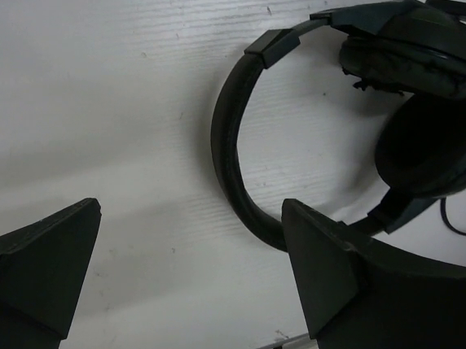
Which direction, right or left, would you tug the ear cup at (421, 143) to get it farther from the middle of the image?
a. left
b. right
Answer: b
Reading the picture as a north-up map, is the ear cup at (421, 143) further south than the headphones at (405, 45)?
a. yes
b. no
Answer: a
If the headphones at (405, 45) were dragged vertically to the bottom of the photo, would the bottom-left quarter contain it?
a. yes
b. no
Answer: b
